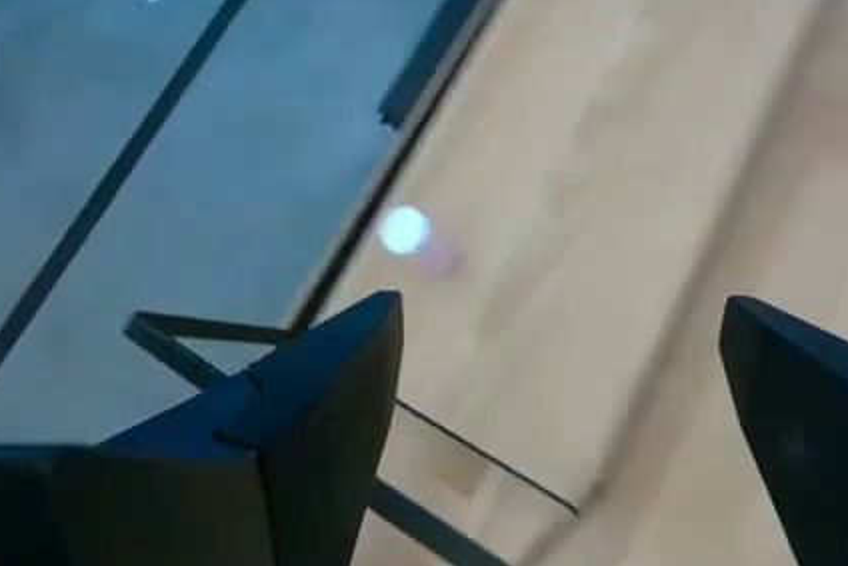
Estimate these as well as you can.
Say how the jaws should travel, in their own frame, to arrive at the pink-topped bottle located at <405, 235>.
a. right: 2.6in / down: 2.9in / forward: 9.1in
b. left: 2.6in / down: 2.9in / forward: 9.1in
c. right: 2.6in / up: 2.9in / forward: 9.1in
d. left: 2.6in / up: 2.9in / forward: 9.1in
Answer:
b
